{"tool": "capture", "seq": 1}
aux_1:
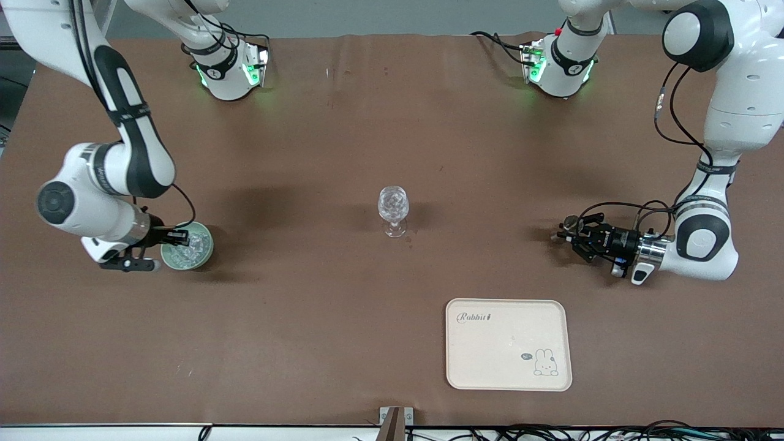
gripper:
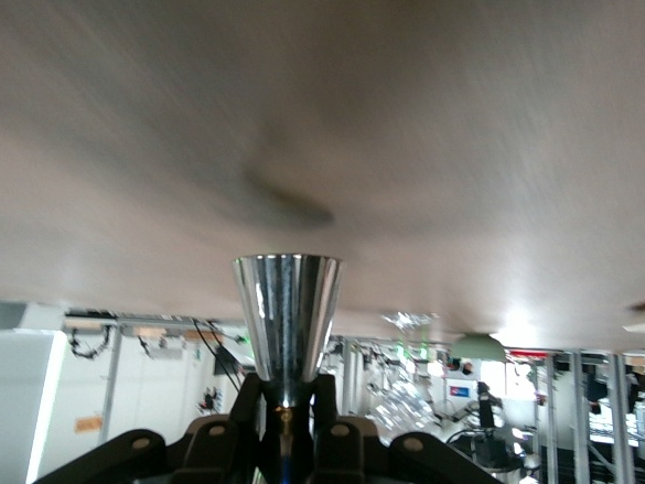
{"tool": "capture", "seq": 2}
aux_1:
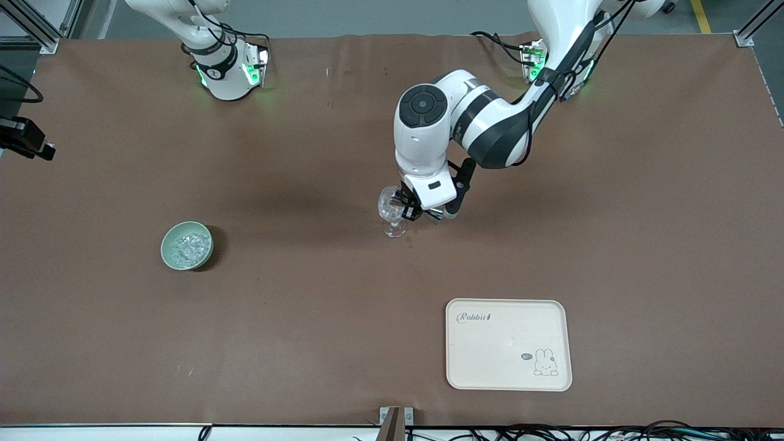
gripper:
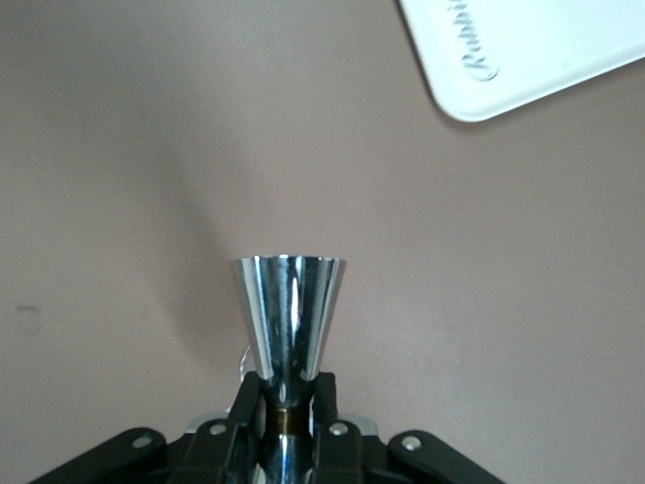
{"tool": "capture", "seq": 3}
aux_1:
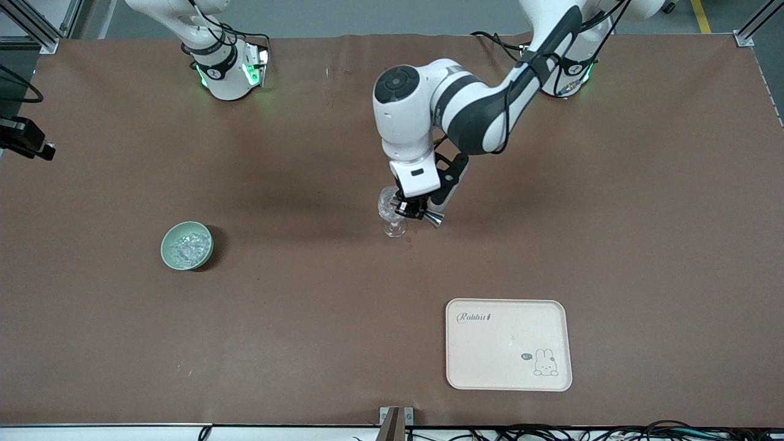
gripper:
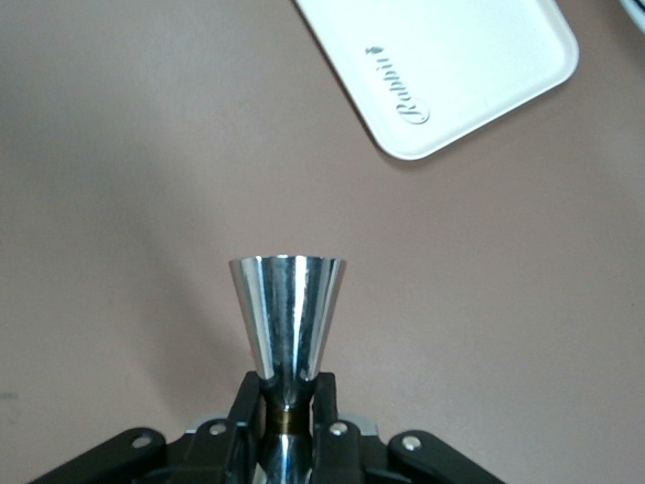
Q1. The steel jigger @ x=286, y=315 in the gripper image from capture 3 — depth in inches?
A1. 5.2 in

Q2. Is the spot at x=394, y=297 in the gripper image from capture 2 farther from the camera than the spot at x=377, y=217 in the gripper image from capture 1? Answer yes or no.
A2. yes

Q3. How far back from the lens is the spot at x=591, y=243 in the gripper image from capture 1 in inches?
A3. 6.3 in

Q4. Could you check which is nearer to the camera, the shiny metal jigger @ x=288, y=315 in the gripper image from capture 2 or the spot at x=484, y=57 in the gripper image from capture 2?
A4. the shiny metal jigger @ x=288, y=315 in the gripper image from capture 2

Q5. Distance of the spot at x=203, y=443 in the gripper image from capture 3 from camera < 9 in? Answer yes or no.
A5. yes

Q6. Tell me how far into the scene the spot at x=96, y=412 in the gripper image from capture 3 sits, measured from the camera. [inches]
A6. 13.6 in

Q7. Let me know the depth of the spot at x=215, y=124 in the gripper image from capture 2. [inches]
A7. 13.7 in

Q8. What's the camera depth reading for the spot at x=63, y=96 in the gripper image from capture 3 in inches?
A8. 14.6 in

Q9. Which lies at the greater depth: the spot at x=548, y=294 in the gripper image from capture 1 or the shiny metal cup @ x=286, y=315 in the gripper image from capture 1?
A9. the spot at x=548, y=294 in the gripper image from capture 1

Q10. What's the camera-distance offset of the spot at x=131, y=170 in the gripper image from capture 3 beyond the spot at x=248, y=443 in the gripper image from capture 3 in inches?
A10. 9.7 in

